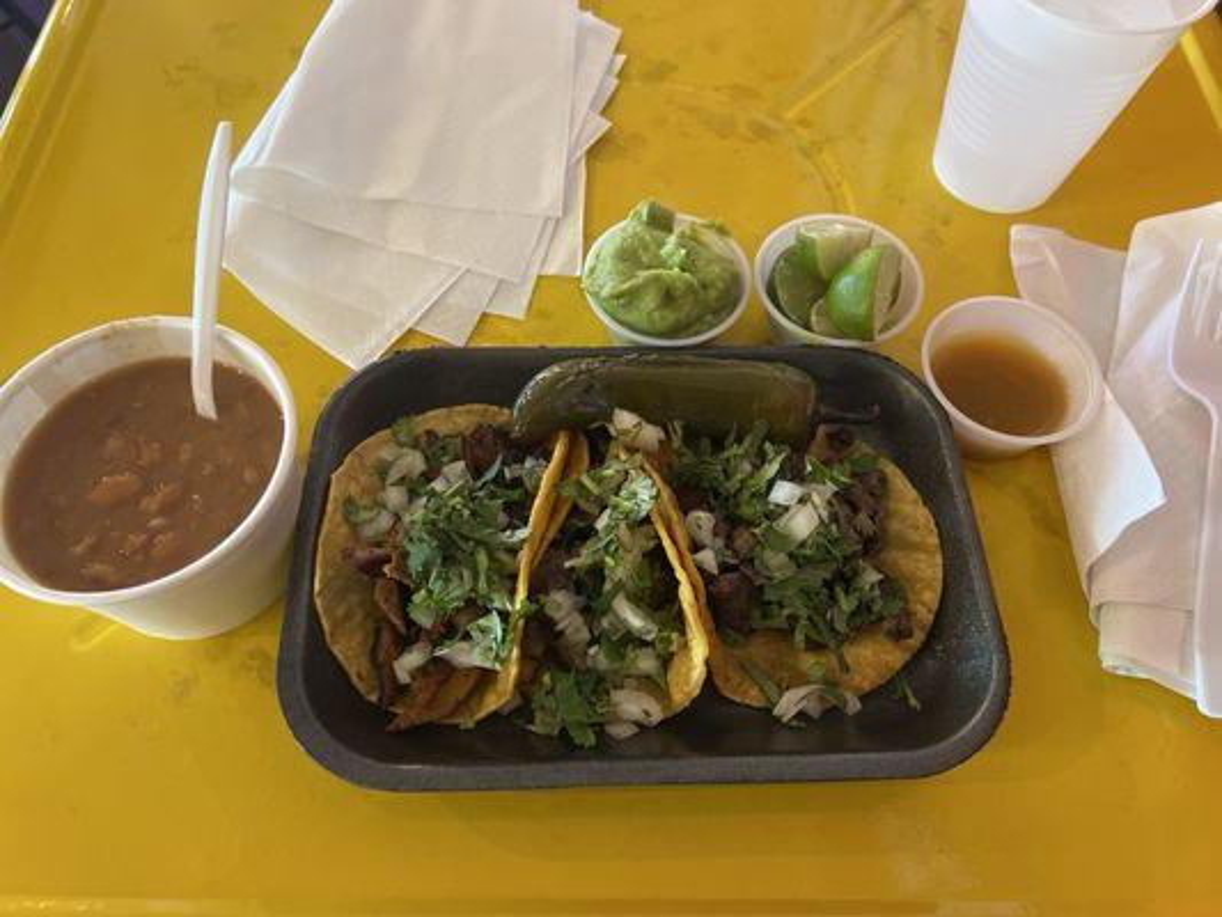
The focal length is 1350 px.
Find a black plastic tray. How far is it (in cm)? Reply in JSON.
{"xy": [711, 720], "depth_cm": 42.7}
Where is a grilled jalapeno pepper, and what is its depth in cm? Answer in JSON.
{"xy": [670, 395], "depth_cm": 45.1}
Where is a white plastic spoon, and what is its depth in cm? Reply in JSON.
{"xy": [209, 269], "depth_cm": 42.9}
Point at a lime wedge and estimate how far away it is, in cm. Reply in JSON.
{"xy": [865, 292], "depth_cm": 46.7}
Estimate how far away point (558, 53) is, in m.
0.58
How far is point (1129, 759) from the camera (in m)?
0.43
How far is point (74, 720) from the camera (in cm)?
43.2
